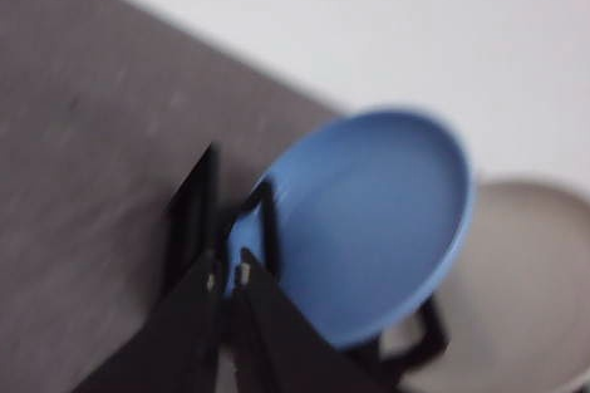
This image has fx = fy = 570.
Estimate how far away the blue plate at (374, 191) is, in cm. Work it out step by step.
True size ≈ 15.2 cm
Edge pixels: (281, 274), (465, 155)
Apparent size = √((465 − 281)² + (274 − 155)²) = 219 px
Depth = focal length × true size ÷ apparent size = 570 × 15.2 ÷ 219 = 39.6 cm
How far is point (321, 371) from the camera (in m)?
0.080
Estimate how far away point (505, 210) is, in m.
0.487
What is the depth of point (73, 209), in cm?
46.7
